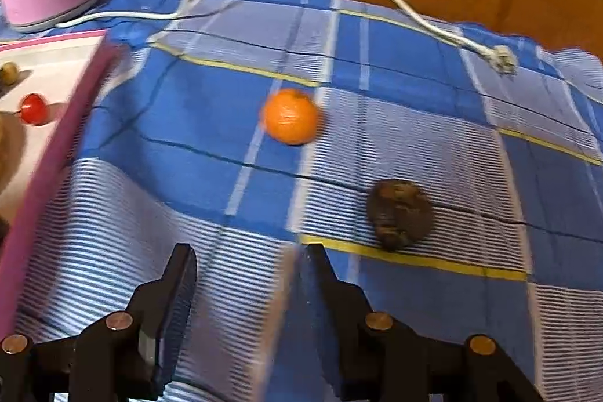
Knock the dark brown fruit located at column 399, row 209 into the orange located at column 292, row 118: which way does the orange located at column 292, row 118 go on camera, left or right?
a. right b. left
b. left
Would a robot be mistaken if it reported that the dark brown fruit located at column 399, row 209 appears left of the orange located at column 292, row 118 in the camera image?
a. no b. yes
b. yes
